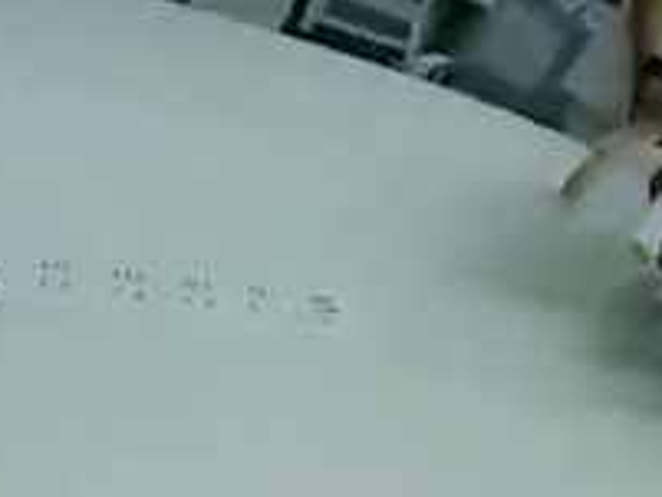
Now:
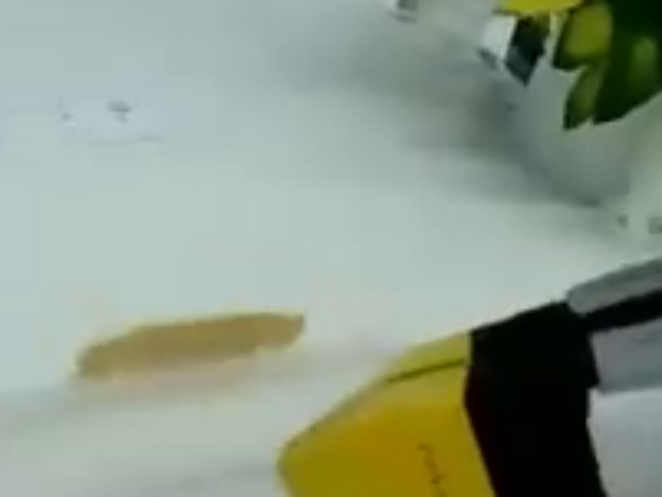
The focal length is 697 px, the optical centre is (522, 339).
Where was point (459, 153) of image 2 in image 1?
[618, 366]
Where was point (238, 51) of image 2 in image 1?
[421, 241]
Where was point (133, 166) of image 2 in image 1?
[337, 371]
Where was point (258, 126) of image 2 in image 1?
[445, 332]
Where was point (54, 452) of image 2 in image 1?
out of view
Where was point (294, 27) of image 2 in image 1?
[468, 214]
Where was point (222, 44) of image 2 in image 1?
[405, 232]
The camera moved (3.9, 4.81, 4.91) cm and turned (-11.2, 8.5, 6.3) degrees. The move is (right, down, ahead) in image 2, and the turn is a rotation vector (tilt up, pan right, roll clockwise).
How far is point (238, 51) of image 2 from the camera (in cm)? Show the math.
Match in image 1: (421, 241)
Lens distortion: too large to triangulate
Depth by eye ≈ 46.5 cm
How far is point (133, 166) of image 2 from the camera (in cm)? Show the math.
Match in image 1: (337, 371)
Lens distortion: too large to triangulate
Depth by eye ≈ 30.7 cm
